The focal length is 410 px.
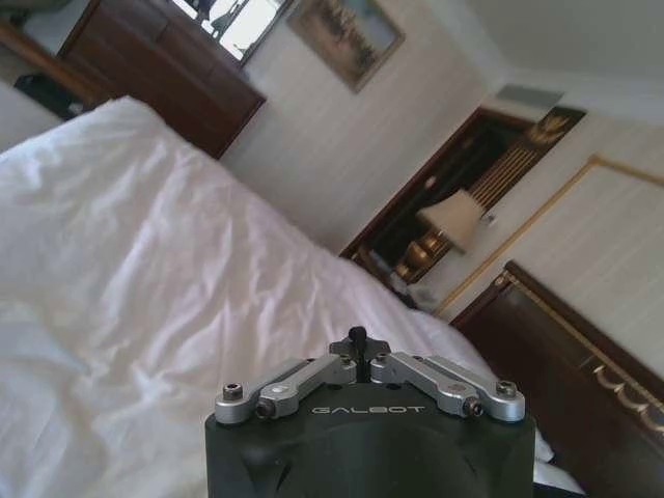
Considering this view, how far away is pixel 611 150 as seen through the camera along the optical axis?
2422mm

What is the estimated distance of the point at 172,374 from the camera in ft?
1.978

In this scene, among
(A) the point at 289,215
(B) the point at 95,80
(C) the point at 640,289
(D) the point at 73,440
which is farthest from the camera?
(A) the point at 289,215

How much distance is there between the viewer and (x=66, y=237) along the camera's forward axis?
2.126ft

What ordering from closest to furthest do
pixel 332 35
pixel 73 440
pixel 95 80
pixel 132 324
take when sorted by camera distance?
pixel 73 440 < pixel 132 324 < pixel 95 80 < pixel 332 35

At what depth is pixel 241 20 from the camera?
9.980 ft

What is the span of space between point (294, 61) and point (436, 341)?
249.1cm

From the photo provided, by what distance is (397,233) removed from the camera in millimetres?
4008

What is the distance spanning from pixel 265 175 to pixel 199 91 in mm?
1010

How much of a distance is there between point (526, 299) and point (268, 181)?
2.372 metres

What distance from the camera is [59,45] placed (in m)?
2.801

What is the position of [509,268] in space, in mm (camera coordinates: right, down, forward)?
(1044, 79, 2414)

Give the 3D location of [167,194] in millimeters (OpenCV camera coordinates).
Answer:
(-434, -158, 1068)

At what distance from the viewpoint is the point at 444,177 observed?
385.9 cm

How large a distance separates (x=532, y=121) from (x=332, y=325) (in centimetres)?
269.4

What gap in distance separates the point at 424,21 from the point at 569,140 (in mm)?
1553

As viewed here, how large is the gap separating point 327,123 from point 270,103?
0.517m

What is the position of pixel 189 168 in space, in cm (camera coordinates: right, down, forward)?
(-47.0, -28.1, 133.4)

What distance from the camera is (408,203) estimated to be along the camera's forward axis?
3.929 meters

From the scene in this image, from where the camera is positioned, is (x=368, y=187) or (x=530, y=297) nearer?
(x=530, y=297)

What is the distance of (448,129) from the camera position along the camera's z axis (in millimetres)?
3810

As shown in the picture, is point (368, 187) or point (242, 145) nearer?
point (242, 145)

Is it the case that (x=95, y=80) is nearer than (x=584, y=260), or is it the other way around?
(x=584, y=260)
